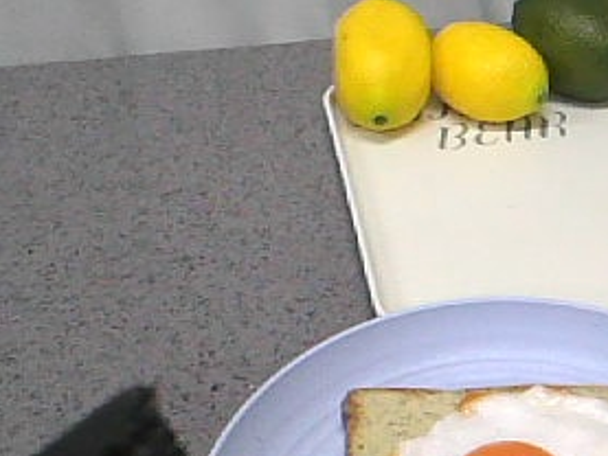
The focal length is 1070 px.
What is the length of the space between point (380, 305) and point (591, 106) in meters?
0.242

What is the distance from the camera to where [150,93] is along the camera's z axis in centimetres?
71.2

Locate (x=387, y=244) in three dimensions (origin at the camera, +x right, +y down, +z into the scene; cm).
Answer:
(4.3, 0.8, 55.2)

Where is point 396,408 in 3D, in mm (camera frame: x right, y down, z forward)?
(36, 71, 418)

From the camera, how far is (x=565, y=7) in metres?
0.626

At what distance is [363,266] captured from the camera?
0.537 meters

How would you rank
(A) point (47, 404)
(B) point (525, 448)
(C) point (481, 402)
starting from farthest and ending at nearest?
(A) point (47, 404) → (C) point (481, 402) → (B) point (525, 448)

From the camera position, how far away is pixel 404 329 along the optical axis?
45.3cm

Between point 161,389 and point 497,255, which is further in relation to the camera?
point 497,255

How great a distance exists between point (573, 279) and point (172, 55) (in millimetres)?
359

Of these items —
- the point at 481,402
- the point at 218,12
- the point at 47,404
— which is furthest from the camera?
the point at 218,12

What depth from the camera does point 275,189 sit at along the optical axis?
60.4cm

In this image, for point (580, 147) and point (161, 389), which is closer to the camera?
point (161, 389)

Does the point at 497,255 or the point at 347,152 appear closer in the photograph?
the point at 497,255

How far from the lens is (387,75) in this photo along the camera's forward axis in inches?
23.99

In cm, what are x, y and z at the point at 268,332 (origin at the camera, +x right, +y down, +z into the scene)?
(-1.6, 4.8, 50.2)

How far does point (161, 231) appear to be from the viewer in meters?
0.579

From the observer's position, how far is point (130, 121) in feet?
2.239

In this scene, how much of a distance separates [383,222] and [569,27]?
0.172 meters

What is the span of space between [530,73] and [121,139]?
246 mm

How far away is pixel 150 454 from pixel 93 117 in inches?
23.81

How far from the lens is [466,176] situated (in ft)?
1.958

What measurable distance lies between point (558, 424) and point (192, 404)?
16.1 cm
